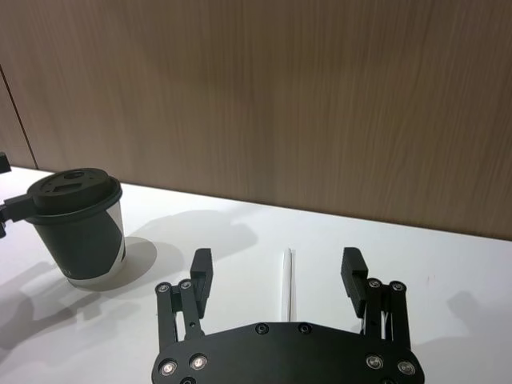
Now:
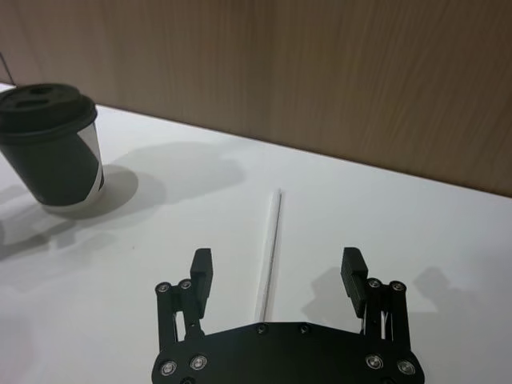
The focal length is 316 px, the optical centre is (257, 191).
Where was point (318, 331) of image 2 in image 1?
on the gripper
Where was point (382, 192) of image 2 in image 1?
[386, 244]
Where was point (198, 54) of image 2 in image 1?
[207, 133]
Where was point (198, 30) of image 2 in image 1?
[206, 113]
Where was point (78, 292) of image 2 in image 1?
[105, 362]
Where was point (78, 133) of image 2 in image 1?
[107, 210]
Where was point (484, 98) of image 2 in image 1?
[464, 152]
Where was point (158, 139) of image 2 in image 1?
[172, 210]
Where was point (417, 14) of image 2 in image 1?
[393, 89]
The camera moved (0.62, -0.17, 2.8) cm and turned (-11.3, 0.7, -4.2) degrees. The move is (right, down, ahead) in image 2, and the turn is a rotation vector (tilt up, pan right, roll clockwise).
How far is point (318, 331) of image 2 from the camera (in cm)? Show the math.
Same point in image 1: it moves with the camera, so can't triangulate
Estimated depth ≈ 11.4 cm
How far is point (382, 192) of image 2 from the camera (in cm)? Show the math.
Same point in image 1: (386, 244)
Lens distortion: small
With the camera's turn undone = (386, 244) rotated by (11.3, -0.7, 4.2) degrees = (378, 190)
Disparity in x = 378 - 382 = -4 px, too small to triangulate
Estimated depth ≈ 36.1 cm
